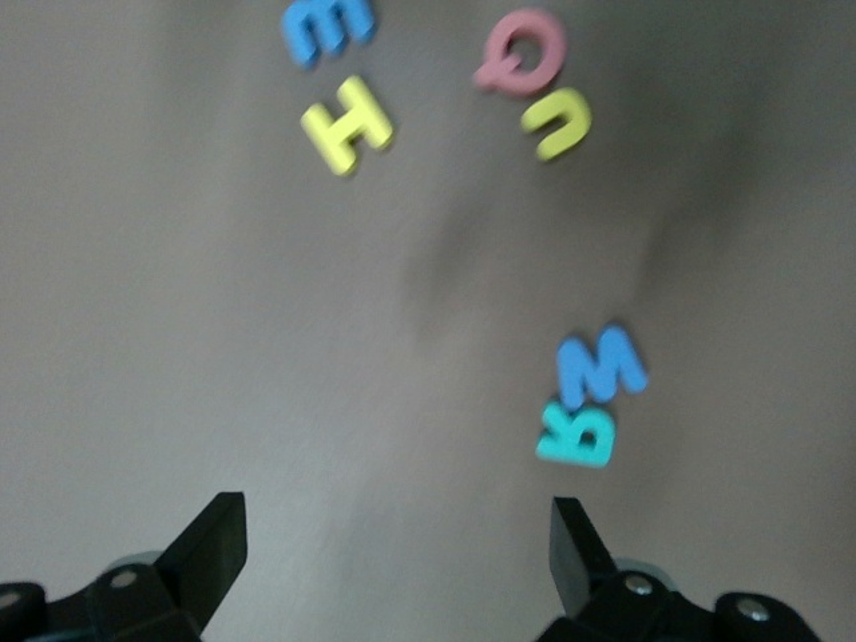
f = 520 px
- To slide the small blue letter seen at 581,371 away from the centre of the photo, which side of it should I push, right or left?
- Left
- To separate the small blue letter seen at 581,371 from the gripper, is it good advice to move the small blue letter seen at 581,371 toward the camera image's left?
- No
